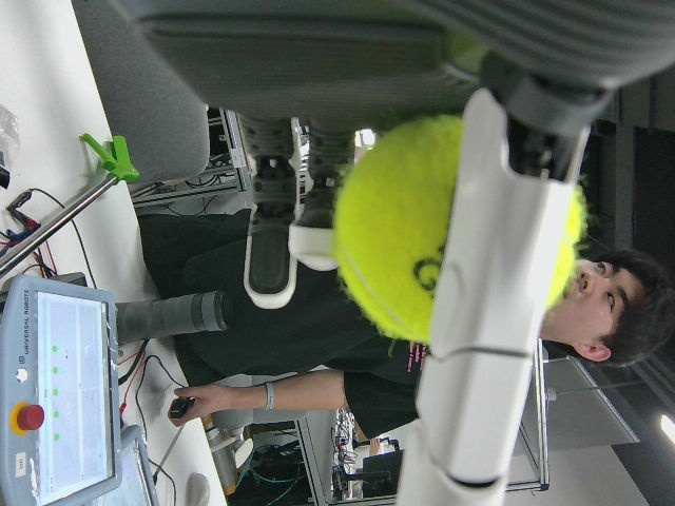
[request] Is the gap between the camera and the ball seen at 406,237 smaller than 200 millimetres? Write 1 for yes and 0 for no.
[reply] 1
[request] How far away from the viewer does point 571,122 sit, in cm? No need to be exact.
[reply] 7 centimetres
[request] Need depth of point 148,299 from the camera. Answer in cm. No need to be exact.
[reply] 98 centimetres
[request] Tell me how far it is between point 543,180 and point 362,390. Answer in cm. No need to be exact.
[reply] 106 centimetres
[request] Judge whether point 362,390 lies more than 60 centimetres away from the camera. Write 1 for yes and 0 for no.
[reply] 1
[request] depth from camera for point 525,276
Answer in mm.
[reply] 80 millimetres
